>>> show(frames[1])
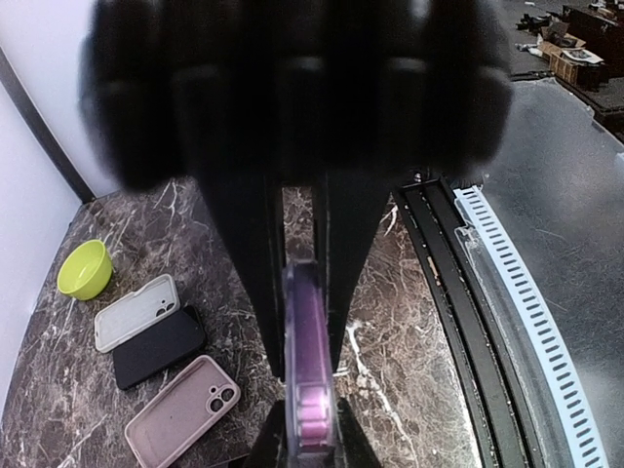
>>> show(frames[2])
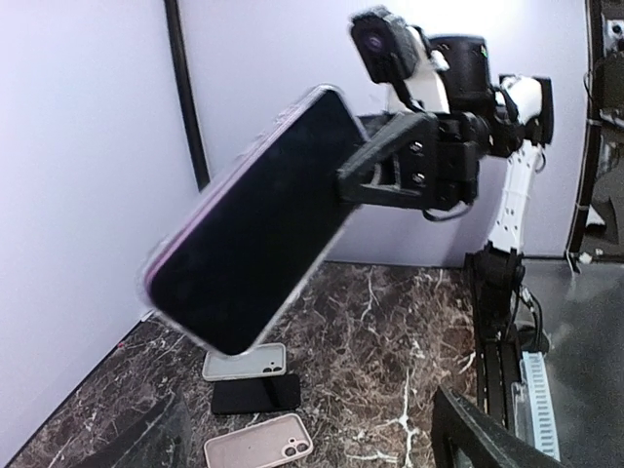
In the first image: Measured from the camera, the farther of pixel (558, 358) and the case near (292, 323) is pixel (558, 358).
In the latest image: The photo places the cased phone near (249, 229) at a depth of 157mm.
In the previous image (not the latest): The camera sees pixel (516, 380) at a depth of 264mm.
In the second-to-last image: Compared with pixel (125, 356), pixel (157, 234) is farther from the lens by 166mm.
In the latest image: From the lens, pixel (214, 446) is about 416mm away.
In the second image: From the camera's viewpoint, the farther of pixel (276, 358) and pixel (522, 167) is pixel (276, 358).
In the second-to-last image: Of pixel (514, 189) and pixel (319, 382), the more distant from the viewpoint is pixel (514, 189).
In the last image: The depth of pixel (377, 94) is 689mm.
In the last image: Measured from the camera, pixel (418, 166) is 208mm away.
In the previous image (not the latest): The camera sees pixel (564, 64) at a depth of 1938mm.
